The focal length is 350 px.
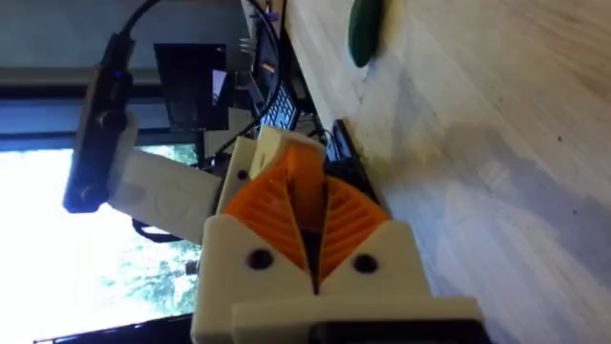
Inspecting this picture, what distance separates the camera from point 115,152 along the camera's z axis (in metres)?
0.294

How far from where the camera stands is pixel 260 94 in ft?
3.389

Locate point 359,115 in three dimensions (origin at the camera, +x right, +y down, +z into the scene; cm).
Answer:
(6.7, -6.9, 46.7)

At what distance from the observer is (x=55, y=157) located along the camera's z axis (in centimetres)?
234.9

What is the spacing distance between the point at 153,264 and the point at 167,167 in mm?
2376

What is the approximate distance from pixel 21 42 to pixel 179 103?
116.9 centimetres

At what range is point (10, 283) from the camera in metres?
2.092

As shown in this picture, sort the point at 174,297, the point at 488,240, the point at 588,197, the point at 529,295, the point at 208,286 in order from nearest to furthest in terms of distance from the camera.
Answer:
the point at 208,286 < the point at 588,197 < the point at 529,295 < the point at 488,240 < the point at 174,297

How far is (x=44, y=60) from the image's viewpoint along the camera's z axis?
230.5 centimetres

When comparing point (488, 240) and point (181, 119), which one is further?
point (181, 119)

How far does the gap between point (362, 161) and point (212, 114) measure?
1880mm

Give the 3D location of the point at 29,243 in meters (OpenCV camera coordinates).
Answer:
(-1.740, 0.473, 2.161)

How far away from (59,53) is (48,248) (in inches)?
50.13

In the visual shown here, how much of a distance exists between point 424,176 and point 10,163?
279.9 centimetres

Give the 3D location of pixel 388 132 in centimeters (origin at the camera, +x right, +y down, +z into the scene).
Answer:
(8.9, -3.9, 39.6)

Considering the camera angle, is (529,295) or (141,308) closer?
(529,295)

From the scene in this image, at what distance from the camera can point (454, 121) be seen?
0.287m

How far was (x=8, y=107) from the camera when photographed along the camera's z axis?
227.0 cm

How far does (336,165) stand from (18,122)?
273.7cm

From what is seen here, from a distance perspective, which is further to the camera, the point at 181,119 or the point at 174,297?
the point at 174,297

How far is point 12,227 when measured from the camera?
2.148m

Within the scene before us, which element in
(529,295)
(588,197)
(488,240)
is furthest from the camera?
(488,240)

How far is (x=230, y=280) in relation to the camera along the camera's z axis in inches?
5.08
